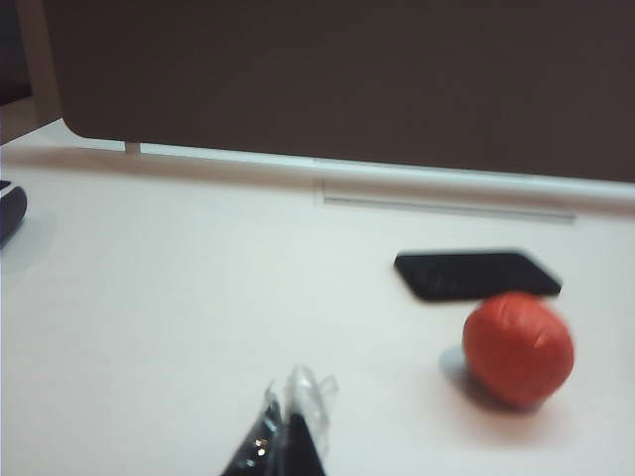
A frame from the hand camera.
I need to line up with the phone at pixel (446, 277). How far sideways? Answer in cm.
13.1 centimeters right
Please tell me the depth of the phone at pixel (446, 277) as seen from the camera. Answer in cm.
46.4 centimeters
